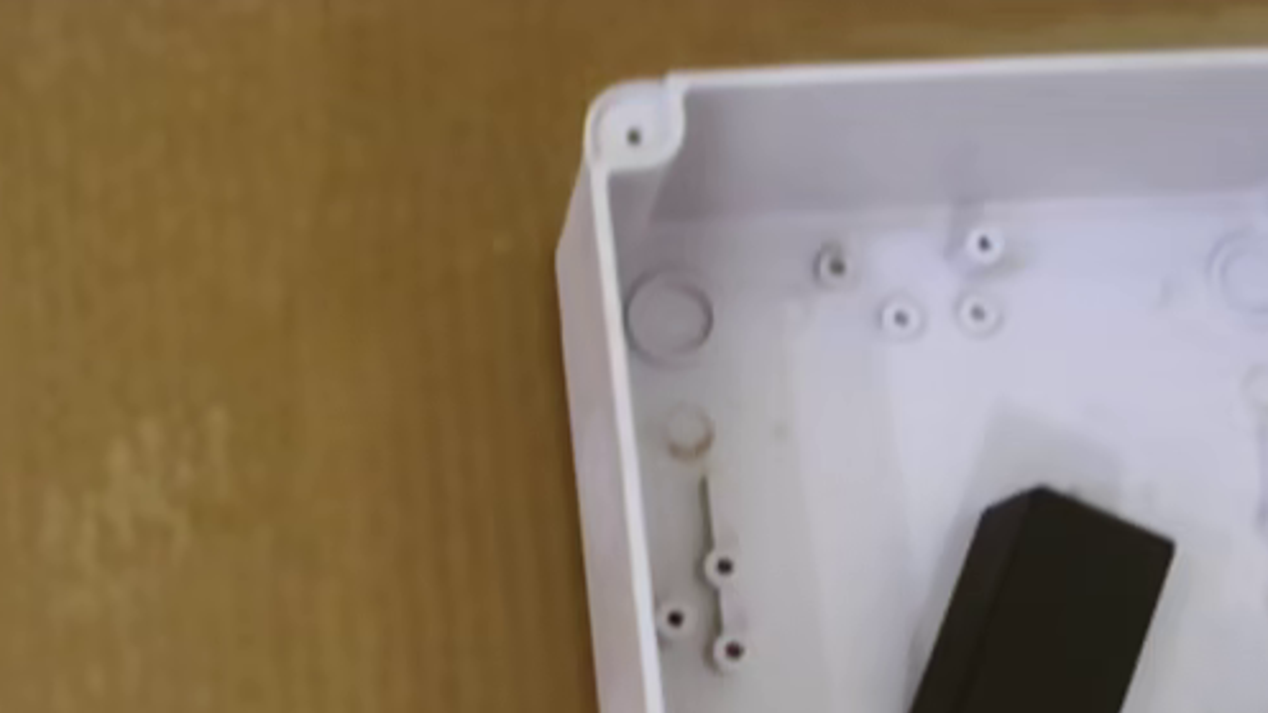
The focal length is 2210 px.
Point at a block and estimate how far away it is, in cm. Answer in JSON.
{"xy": [1039, 645], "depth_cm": 27.7}
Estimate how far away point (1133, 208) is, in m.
0.31
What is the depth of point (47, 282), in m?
0.30
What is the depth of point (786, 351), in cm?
29.6
